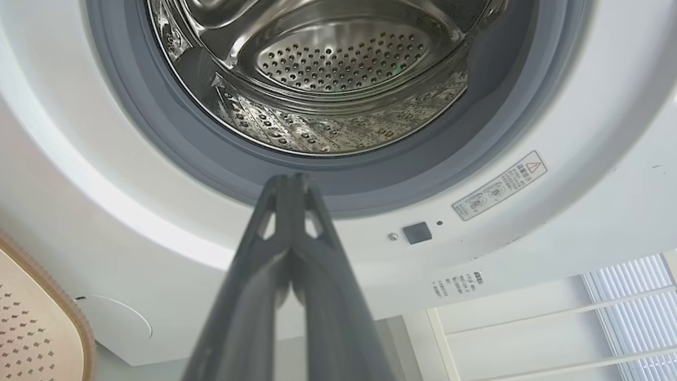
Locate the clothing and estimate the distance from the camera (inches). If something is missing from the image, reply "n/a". n/a
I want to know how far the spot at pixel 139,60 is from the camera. 12.1 in.
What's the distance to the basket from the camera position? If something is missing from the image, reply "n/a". 15.4 in.
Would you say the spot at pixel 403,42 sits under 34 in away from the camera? Yep.
